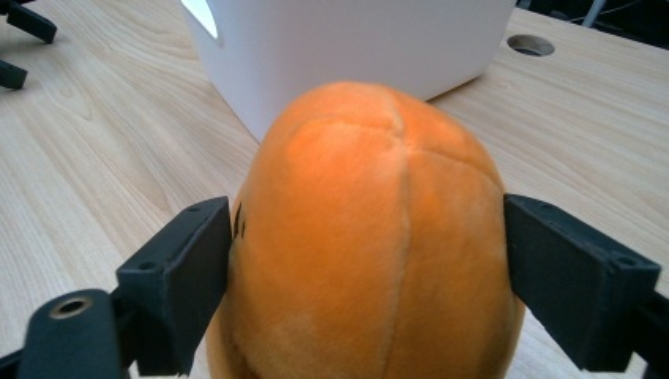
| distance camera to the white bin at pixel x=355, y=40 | 21.0 cm |
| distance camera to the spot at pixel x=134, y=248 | 21.6 cm |
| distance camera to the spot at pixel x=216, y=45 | 23.3 cm |
